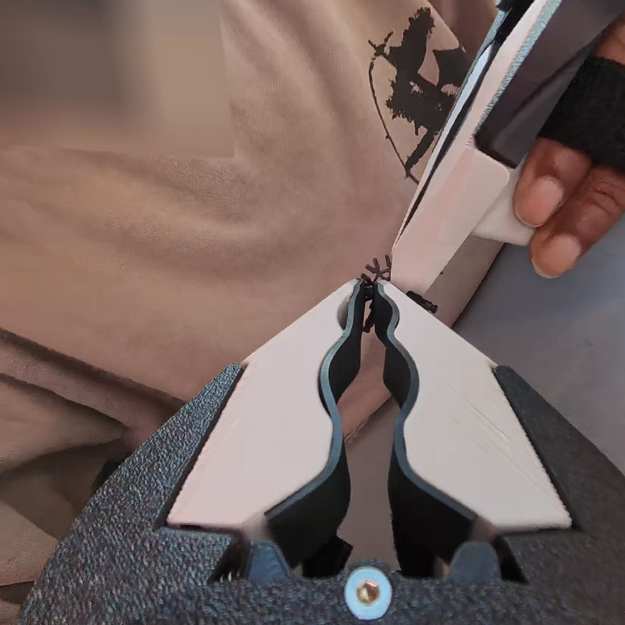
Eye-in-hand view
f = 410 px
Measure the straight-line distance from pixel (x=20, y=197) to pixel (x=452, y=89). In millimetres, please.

278 mm.

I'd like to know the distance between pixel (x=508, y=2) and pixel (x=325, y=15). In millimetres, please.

170 mm.

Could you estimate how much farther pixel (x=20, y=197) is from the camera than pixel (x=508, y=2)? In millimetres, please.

115 mm.

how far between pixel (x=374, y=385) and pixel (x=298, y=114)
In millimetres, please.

183 mm.

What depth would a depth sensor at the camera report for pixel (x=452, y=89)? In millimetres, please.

291 mm.

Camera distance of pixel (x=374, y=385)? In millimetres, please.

277 mm.

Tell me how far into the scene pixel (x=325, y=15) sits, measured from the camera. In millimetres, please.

273 mm.

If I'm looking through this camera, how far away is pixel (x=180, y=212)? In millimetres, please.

262 mm.

